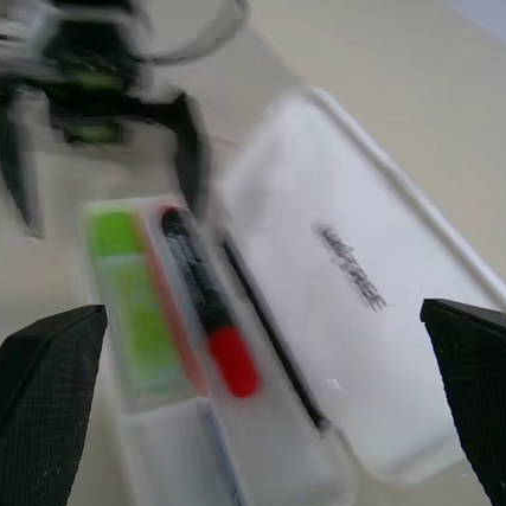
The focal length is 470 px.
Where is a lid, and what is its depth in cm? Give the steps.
Position in the image: (344, 245)
Edges: (291, 350), (441, 216)
Span in the image = √((441 - 291)² + (350 - 216)²) = 201 px
Physical span ≈ 9.3 cm
Distance from the camera = focal length × physical span / span in the image = 470 × 9.3 / 201 = 21.7 cm
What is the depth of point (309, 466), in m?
0.205
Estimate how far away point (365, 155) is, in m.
0.216
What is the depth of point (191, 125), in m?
0.263
